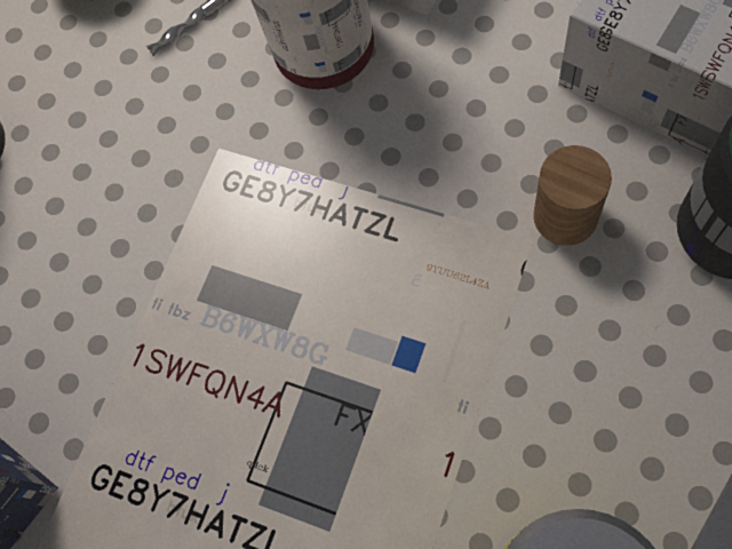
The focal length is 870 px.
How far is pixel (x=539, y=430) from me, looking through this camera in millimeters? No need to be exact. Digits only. 481
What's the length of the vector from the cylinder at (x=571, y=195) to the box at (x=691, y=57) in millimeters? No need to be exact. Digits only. 97
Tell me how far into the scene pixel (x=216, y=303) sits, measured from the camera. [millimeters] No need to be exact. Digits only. 528
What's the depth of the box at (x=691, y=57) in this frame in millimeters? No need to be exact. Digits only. 461
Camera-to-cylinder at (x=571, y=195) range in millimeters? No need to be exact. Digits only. 466
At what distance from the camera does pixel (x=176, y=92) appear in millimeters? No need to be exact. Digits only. 581
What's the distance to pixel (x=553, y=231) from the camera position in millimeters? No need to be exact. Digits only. 500
